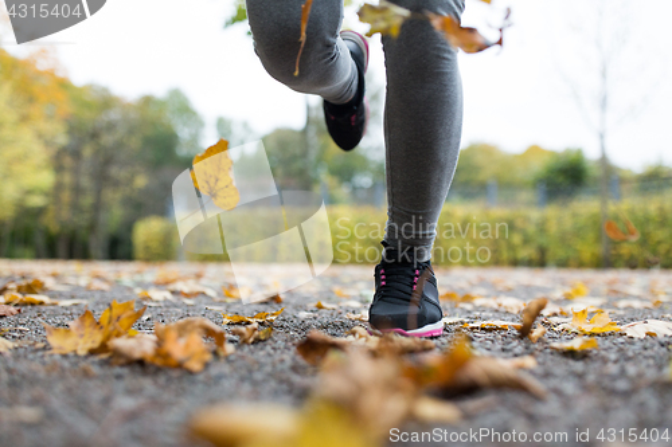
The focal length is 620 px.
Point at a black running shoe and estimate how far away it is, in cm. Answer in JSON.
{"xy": [358, 106], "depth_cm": 104.6}
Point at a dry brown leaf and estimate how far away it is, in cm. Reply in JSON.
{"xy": [93, 330], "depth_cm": 79.0}
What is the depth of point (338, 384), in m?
0.67
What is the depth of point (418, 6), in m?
0.83
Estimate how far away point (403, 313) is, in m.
0.87
